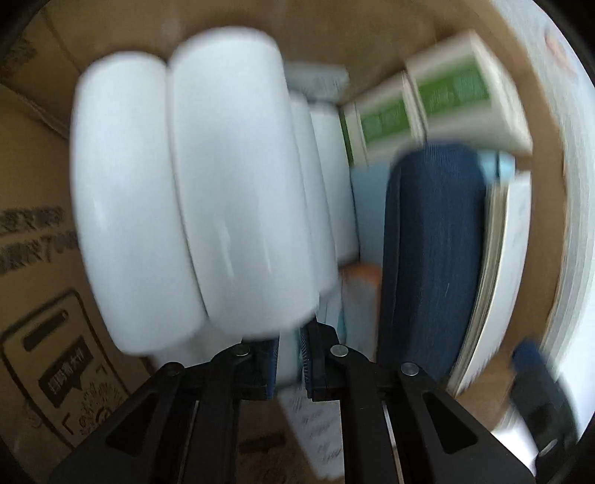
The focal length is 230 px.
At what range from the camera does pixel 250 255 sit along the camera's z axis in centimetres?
7.3

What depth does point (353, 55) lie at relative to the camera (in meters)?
0.090

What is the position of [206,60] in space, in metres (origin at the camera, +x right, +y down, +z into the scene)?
(-0.029, -0.062, 0.053)

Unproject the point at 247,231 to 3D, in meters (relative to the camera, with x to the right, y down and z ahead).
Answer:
(-0.015, -0.005, 0.071)

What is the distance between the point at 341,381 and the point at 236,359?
0.038 m

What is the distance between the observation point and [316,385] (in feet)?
0.202

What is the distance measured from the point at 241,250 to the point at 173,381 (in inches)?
1.96

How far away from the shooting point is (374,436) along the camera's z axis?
1.49 inches

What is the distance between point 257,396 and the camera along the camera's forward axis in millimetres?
64

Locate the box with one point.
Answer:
(41, 283)

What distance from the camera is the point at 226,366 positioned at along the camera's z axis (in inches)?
2.75

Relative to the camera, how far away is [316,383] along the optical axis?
0.062 meters

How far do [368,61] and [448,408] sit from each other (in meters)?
0.161

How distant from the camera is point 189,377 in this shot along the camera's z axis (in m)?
0.061
